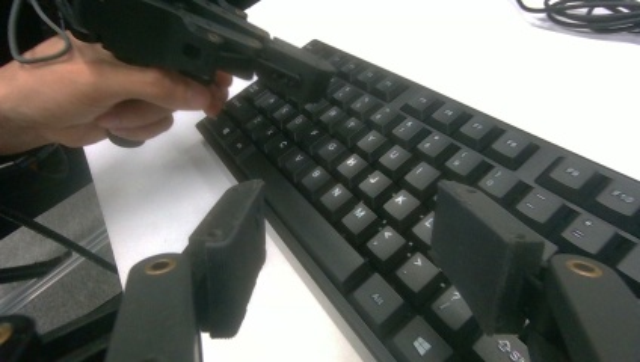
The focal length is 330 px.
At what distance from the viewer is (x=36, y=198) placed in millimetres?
1118

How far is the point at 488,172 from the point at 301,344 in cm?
12.0

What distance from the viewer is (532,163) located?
0.501ft

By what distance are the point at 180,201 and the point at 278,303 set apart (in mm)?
115

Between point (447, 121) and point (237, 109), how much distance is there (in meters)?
0.154

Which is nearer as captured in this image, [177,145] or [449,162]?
[449,162]

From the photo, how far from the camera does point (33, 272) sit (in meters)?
1.072

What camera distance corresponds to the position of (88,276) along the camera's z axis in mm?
1082

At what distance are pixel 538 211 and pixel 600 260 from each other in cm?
2.6

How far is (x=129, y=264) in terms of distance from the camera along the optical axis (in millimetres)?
213

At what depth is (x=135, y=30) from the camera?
15.3 centimetres

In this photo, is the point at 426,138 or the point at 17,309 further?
the point at 17,309

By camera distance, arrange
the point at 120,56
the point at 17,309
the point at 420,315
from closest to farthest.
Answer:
the point at 420,315 < the point at 120,56 < the point at 17,309

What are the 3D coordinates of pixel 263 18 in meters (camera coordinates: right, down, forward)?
(-0.066, -0.192, 0.387)

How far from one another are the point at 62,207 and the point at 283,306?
154.9 centimetres

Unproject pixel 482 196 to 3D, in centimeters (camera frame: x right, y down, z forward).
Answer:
(4.2, 0.4, 8.4)

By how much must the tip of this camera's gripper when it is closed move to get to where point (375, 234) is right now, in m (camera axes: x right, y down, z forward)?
(0.018, 0.019, 0.045)

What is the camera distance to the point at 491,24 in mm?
259

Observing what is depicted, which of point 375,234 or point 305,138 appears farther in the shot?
point 305,138

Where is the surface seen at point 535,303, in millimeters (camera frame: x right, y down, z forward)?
(43, 24, 65)

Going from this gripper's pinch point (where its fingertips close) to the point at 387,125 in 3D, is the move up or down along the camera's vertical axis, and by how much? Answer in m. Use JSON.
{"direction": "up", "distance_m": 0.039}

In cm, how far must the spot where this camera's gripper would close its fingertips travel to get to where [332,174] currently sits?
7.8

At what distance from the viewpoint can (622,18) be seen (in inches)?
8.10

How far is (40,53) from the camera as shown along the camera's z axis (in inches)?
7.26

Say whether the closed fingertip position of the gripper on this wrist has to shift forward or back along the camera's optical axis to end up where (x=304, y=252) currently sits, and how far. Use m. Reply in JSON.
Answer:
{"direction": "forward", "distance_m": 0.052}

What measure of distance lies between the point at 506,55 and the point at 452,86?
0.155ft

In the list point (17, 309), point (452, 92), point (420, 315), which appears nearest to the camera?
point (420, 315)
